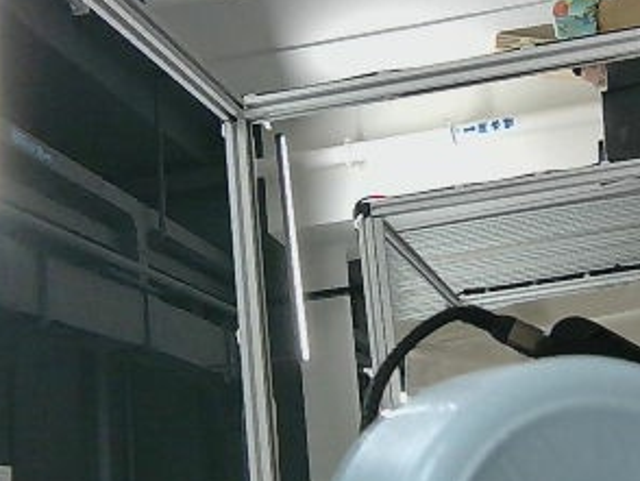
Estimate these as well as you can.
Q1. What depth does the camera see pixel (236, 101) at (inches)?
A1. 55.5 in

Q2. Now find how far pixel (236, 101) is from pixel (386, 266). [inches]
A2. 27.6 in

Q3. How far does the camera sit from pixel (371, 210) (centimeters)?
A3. 205.2 cm

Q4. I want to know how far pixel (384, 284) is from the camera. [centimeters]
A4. 201.1 cm

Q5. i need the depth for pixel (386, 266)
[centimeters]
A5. 202.0 cm

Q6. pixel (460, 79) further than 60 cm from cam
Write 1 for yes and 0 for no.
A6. 1

